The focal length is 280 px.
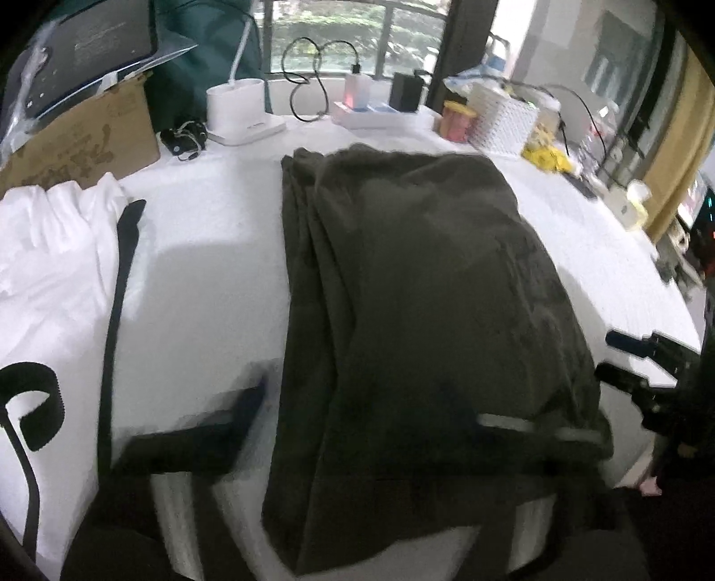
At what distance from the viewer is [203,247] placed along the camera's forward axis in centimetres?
19.3

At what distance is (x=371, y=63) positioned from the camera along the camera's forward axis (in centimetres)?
137.9

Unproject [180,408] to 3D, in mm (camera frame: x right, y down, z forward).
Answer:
(-102, 65, 127)

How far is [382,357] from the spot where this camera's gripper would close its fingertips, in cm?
1.6

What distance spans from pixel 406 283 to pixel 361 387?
6.9cm

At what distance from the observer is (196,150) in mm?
272

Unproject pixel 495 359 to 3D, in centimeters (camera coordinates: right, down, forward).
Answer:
(8.3, 3.8, 14.7)

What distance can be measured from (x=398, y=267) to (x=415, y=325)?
4.0 cm

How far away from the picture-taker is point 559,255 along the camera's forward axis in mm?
252

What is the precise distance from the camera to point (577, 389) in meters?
0.150

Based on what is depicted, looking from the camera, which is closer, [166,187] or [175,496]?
[175,496]

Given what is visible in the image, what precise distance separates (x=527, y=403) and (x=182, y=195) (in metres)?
0.339

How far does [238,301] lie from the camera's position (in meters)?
0.173

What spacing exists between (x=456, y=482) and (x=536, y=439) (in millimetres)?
58

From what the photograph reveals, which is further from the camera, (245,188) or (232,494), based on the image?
(245,188)

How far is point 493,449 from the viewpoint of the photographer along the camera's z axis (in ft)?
0.391

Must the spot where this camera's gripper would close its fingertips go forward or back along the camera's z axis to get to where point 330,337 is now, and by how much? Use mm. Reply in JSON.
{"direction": "forward", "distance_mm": 28}

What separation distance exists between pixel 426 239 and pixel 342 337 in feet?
0.307

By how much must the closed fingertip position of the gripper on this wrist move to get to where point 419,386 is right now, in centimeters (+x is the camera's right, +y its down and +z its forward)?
(3.3, 1.1, 0.2)

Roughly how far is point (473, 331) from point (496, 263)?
2.60 inches

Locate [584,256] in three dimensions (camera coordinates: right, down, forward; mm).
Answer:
(295, -51, 263)

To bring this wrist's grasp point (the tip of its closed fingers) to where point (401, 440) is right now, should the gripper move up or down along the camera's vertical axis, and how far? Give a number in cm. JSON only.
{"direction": "down", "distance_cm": 3.5}

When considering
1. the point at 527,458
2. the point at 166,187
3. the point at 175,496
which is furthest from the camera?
the point at 166,187

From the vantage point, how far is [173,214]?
0.690ft

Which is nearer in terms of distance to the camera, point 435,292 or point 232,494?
point 232,494

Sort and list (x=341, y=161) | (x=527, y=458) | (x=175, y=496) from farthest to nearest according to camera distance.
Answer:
(x=341, y=161), (x=527, y=458), (x=175, y=496)

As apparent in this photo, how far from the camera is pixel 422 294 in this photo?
0.163m
